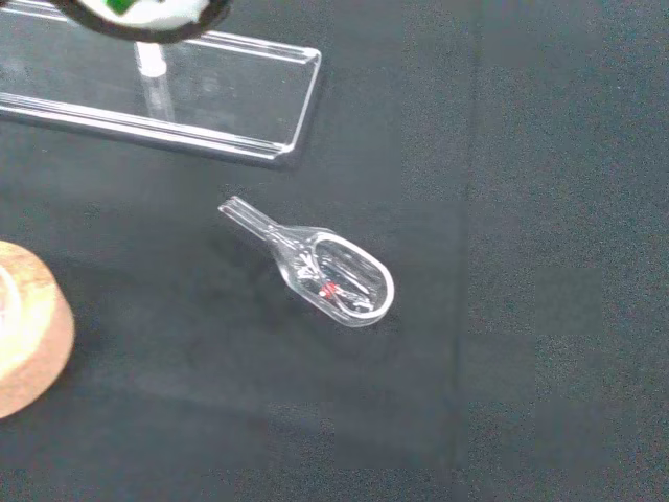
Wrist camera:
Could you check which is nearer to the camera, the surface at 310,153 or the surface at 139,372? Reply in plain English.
Of the surface at 310,153 and the surface at 139,372, the camera is closer to the surface at 139,372.
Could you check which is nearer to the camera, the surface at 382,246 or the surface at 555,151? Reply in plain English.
Of the surface at 382,246 and the surface at 555,151, the camera is closer to the surface at 382,246.
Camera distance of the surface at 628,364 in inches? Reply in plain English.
From the look of it, the surface at 628,364 is 12.5 inches from the camera.
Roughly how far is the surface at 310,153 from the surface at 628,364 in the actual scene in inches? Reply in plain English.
The 3D distance between the surface at 310,153 and the surface at 628,364 comes to 8.2 inches.
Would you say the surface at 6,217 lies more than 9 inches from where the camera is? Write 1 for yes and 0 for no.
1
